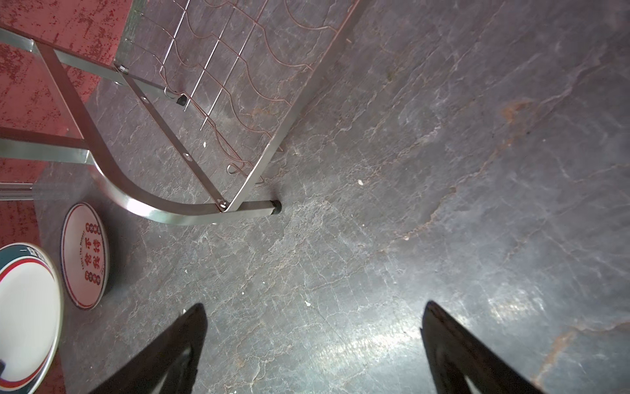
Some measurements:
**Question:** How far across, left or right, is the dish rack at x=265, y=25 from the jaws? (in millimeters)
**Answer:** 59 mm to the left

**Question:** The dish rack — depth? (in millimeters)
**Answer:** 275 mm

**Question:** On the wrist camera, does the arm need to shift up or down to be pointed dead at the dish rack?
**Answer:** up

